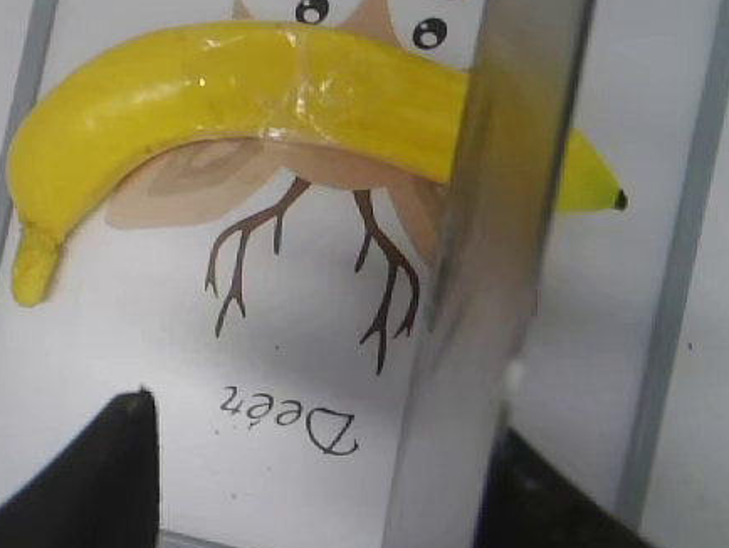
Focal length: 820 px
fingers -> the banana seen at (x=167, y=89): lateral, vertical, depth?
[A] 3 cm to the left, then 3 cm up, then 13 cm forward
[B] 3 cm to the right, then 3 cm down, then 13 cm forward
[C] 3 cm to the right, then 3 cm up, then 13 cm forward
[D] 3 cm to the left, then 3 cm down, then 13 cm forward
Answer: A
